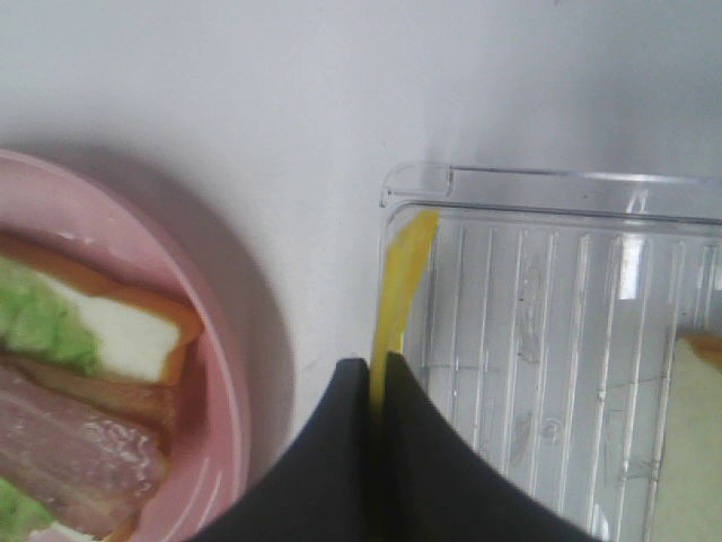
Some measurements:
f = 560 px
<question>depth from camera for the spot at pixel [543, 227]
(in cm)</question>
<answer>21.2</answer>
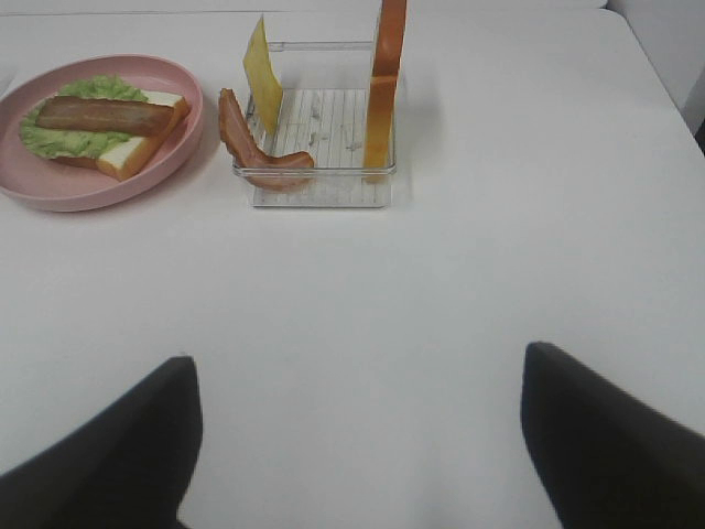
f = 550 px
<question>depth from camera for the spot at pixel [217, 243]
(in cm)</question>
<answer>45.7</answer>
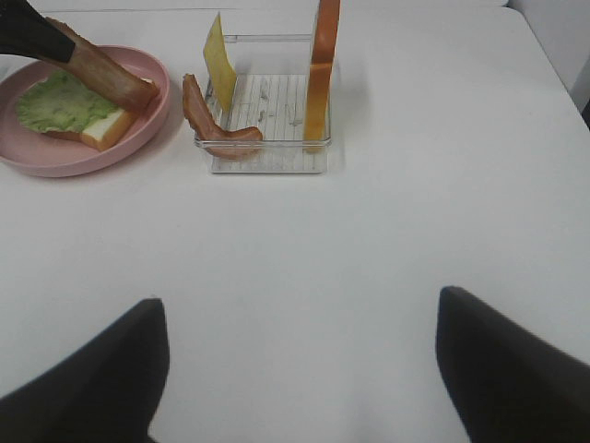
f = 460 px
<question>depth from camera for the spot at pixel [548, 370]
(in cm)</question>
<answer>7.9</answer>
